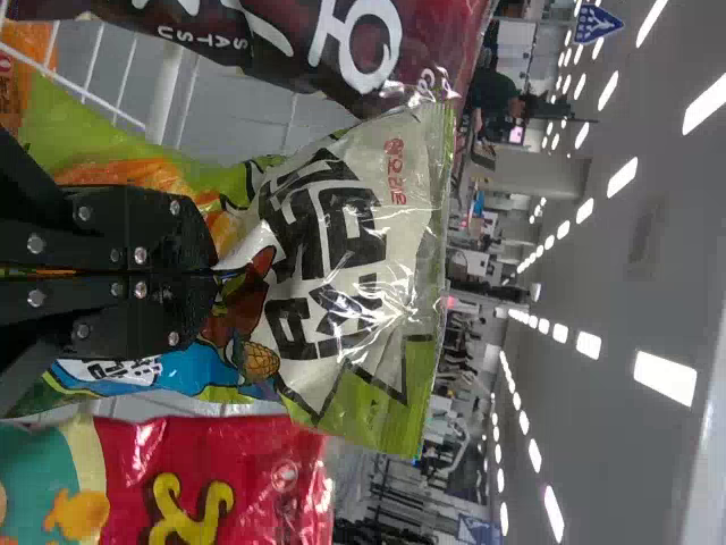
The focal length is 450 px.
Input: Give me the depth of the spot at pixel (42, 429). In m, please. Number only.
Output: 0.213
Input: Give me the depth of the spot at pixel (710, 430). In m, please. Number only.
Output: 0.203
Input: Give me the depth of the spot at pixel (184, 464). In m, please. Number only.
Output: 0.227
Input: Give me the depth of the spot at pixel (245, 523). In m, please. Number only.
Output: 0.222
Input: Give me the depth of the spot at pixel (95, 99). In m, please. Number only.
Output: 0.254
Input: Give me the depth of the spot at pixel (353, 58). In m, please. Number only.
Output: 0.233
